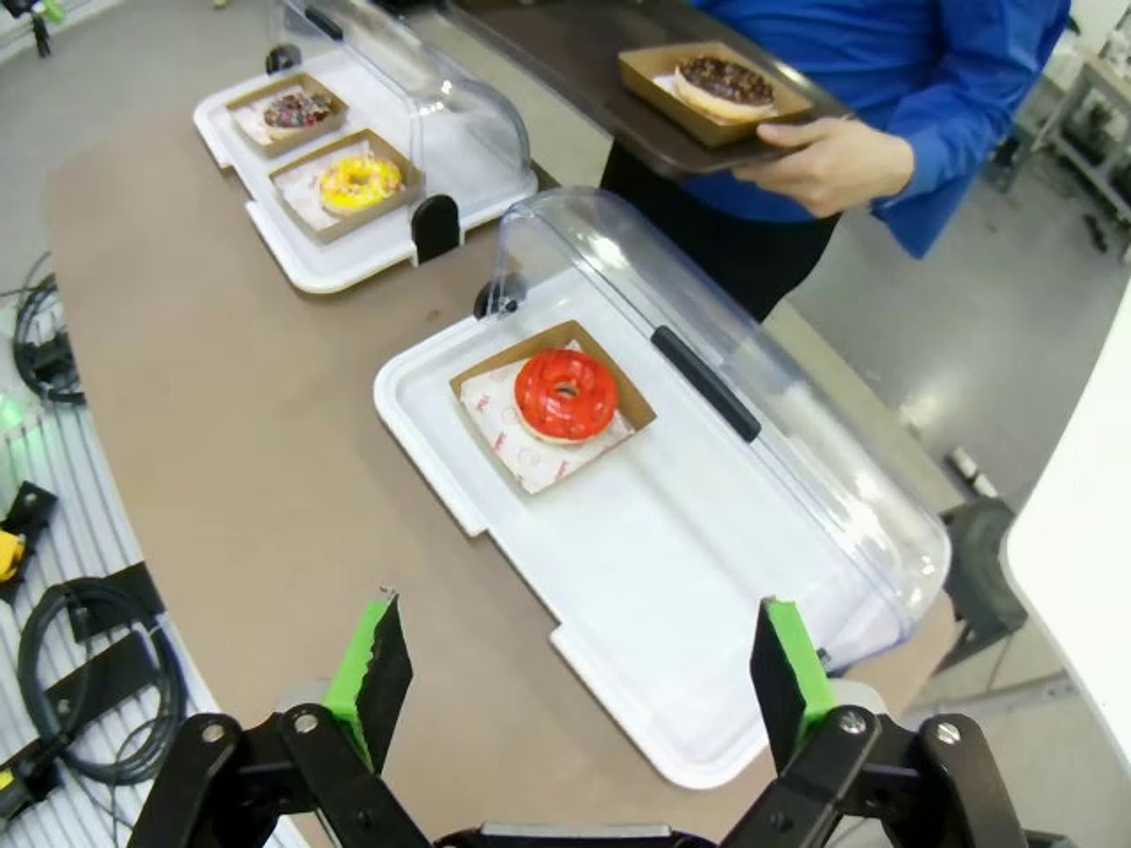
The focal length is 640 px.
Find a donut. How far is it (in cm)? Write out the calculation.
Location: (562, 389)
Endpoints: (515, 396), (617, 396)
Size in the image = 617 − 515 = 102 px
Physical size ≈ 9.1 cm
Depth = focal length × physical size / size in the image = 640 × 9.1 / 102 = 57.1 cm
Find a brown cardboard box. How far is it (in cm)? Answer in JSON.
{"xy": [414, 181], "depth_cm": 64.8}
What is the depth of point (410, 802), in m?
0.422
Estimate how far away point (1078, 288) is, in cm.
247.1
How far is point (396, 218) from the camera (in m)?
0.658
